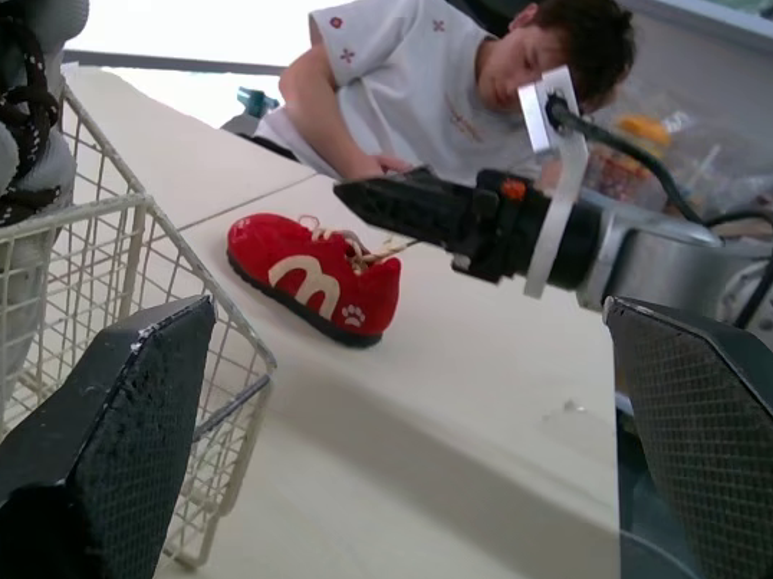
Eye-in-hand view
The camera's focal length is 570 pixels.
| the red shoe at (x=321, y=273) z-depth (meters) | 0.41 |
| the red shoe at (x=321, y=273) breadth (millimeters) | 66 |
